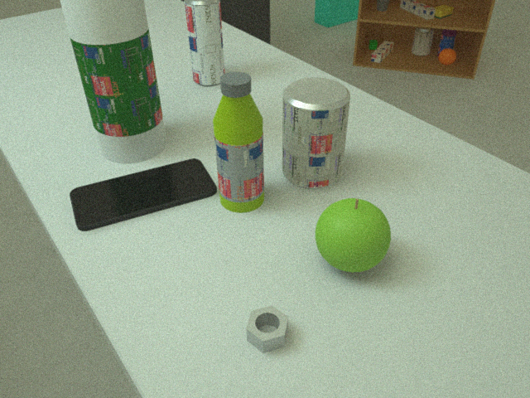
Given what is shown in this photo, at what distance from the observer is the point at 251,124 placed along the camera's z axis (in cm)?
48.1

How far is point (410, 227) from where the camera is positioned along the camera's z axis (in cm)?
52.0

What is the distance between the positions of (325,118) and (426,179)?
163mm

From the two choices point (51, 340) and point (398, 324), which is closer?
point (398, 324)

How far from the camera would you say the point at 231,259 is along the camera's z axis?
48.6 cm

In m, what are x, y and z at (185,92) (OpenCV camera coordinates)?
(-0.128, -0.170, 0.778)

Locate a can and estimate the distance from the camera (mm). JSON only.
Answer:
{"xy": [314, 131], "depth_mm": 523}

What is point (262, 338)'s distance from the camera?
1.290 feet

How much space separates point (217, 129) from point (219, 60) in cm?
32.3

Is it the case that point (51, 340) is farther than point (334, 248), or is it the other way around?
point (51, 340)

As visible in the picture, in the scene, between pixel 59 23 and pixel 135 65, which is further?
pixel 59 23

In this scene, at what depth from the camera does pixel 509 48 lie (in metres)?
2.474

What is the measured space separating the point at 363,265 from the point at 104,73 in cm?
35.1

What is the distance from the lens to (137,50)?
1.797 feet

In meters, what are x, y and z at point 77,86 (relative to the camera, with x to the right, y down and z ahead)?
(-0.308, -0.184, 0.800)

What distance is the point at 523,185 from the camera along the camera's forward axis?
57.6 centimetres

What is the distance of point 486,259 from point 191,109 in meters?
0.459

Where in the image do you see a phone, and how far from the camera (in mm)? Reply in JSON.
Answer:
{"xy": [140, 194], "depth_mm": 558}

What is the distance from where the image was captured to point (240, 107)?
473 mm
